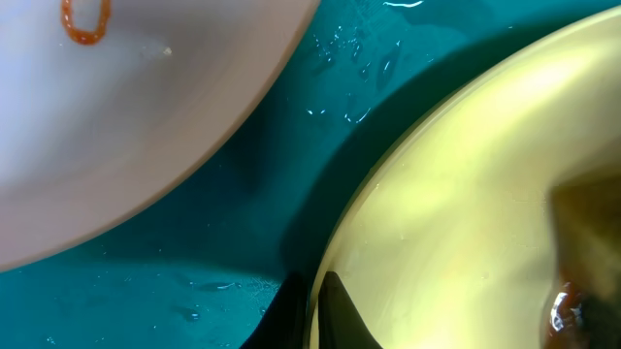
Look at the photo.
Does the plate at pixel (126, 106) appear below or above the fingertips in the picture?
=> Above
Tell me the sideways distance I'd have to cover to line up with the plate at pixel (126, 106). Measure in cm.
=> Left: 4.2 centimetres
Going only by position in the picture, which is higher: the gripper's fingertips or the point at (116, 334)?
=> The gripper's fingertips
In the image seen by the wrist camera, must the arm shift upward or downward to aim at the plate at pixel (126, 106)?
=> Up
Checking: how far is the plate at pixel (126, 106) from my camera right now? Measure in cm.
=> About 7.2 centimetres
